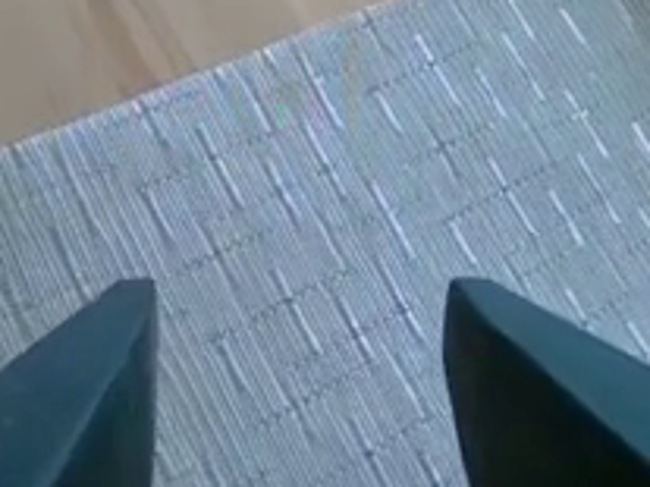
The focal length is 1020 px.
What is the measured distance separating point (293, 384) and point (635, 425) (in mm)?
264

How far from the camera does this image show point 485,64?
40.2 cm

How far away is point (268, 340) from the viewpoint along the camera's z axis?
33.7 cm

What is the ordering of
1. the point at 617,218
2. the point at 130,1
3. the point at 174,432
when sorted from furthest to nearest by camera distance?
1. the point at 617,218
2. the point at 130,1
3. the point at 174,432

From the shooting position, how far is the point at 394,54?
38.9cm

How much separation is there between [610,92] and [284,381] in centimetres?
18.6

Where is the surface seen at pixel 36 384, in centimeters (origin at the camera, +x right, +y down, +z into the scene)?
(-2.2, 1.1, 7.7)

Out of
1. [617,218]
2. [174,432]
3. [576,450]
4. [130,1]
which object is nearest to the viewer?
[576,450]

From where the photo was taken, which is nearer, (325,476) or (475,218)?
(325,476)

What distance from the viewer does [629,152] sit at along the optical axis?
1.357 ft

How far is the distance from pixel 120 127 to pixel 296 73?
0.07m

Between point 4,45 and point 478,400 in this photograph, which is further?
point 4,45

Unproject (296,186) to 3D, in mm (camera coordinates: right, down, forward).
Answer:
(-11, -20, 357)

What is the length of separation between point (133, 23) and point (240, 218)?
80mm

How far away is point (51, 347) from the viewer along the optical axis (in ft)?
0.28

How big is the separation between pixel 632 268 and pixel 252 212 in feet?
0.49

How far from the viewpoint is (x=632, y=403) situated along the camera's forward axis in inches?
3.13

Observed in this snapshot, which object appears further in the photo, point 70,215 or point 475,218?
point 475,218

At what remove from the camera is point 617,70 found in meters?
0.42

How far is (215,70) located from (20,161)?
0.257 feet

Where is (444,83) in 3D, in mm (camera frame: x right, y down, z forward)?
(45, -62, 393)

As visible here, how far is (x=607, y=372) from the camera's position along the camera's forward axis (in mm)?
86

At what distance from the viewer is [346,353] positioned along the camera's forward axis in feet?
1.14
